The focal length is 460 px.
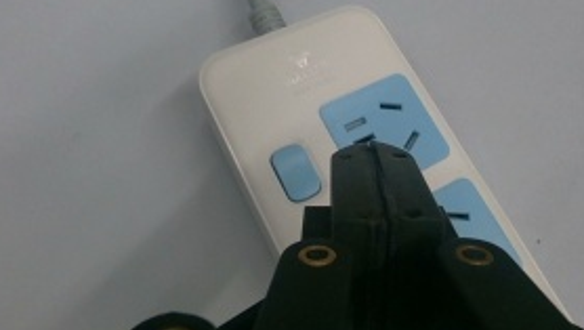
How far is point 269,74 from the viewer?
15.3 centimetres

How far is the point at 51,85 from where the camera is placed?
0.584 feet

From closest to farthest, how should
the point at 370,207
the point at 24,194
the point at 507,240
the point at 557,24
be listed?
the point at 370,207, the point at 507,240, the point at 24,194, the point at 557,24

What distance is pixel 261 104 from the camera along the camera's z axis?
0.490ft

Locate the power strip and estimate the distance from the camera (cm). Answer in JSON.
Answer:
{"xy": [343, 125], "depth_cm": 14.8}

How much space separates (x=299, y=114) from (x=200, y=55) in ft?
0.198

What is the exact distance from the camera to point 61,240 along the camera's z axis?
6.34 inches

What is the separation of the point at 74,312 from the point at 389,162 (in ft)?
0.390

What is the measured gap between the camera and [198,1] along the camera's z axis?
0.193 meters

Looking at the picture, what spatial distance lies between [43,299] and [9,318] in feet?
0.035

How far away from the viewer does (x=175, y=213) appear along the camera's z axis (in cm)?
16.6

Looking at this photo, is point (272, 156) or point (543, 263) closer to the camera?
point (272, 156)

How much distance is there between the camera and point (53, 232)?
0.531ft

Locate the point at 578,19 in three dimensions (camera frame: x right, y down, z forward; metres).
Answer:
(0.136, -0.069, 0.204)

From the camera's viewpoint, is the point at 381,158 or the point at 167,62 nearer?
the point at 381,158

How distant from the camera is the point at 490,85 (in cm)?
19.0

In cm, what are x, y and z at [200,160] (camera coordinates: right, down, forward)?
(-3.3, -0.2, 17.2)
